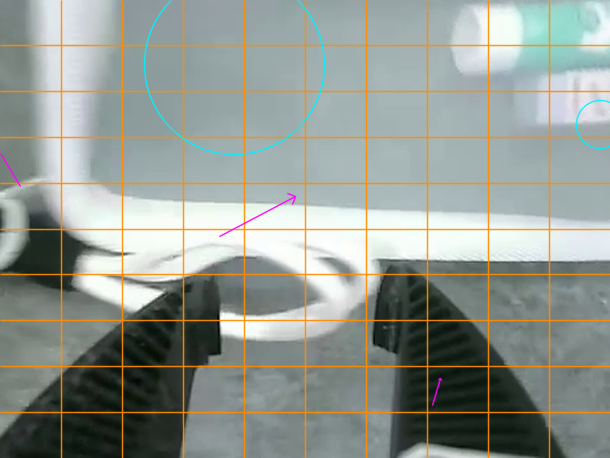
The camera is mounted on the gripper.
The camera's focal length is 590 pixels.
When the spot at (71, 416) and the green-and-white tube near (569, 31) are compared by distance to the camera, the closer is the spot at (71, 416).
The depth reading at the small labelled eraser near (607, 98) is 19.1 centimeters.
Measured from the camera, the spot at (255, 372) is 19.6 centimeters away.
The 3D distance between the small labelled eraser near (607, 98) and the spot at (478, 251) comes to 6.2 centimeters.
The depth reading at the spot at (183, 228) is 17.4 centimeters.
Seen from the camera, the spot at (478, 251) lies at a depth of 19.5 centimeters.
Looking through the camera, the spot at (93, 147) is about 16.8 centimeters away.
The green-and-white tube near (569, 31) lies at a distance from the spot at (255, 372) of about 14.5 centimeters.
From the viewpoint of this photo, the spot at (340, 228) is 18.3 centimeters away.
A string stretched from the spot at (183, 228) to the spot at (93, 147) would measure 3.5 centimeters.
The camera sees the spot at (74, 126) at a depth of 16.5 centimeters.
